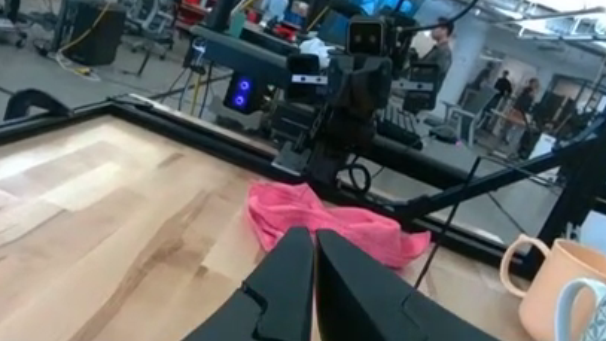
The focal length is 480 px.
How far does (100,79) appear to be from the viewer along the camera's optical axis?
382.2 cm

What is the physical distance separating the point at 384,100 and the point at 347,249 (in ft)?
2.068

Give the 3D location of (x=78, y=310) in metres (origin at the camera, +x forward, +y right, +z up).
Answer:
(0.296, -0.143, -0.089)

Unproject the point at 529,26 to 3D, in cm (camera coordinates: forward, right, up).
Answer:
(515.3, 234.3, 150.7)

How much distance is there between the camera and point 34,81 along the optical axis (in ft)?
10.901

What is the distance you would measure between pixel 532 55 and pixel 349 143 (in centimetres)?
472.2

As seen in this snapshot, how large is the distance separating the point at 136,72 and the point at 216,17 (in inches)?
136.31

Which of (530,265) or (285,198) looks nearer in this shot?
(285,198)

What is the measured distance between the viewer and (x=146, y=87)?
159.68 inches

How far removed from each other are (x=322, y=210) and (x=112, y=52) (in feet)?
14.566

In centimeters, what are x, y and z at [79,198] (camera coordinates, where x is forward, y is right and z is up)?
(41.4, -19.9, -2.5)

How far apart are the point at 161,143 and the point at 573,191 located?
24.21 inches

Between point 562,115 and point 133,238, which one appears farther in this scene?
point 562,115

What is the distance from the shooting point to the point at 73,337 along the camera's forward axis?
0.277 meters

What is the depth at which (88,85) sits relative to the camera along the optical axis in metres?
3.624

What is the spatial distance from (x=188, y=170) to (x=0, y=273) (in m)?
0.320

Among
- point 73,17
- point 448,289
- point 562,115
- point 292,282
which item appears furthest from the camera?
point 562,115

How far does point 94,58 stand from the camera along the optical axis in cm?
434.9

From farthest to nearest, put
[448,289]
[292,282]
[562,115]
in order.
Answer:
[562,115]
[448,289]
[292,282]

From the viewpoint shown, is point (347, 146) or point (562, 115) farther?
point (562, 115)

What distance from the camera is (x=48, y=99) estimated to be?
0.620 m

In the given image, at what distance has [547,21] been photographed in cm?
508.7

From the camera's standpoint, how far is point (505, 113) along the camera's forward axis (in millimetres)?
4707
